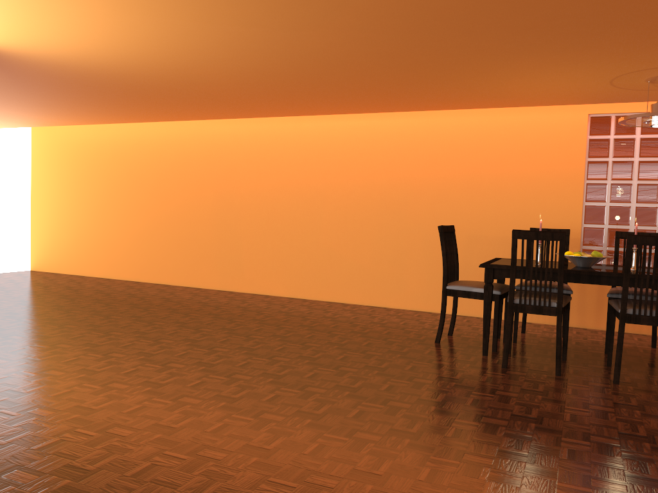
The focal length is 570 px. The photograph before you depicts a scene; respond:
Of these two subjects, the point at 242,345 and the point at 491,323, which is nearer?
the point at 242,345

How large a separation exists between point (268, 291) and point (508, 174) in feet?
8.46

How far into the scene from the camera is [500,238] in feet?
15.9

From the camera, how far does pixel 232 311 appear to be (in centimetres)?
479

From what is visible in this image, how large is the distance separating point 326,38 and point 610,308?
2.27 metres

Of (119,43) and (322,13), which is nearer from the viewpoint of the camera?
(322,13)

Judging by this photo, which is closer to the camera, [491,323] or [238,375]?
[238,375]

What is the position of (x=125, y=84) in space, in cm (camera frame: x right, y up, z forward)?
(-144, 115, 403)

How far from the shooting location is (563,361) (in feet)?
11.4

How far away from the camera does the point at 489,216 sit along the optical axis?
4.87m

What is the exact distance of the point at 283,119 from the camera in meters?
5.64

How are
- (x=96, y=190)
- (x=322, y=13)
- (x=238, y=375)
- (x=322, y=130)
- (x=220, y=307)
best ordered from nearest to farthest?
(x=322, y=13), (x=238, y=375), (x=220, y=307), (x=322, y=130), (x=96, y=190)

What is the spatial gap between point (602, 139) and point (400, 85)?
6.10ft

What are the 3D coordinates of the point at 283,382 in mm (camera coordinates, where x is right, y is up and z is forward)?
(-227, -682, 2858)

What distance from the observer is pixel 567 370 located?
3.27 meters

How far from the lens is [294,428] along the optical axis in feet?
7.39

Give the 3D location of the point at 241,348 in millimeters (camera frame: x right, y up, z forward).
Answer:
(-537, -632, 3514)

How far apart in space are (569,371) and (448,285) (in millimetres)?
926

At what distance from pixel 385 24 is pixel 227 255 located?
382 centimetres

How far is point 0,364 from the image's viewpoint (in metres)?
3.00

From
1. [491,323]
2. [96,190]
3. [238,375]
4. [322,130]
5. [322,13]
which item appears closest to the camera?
[322,13]

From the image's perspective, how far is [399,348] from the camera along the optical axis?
3664mm

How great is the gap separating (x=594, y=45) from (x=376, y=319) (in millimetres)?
2626
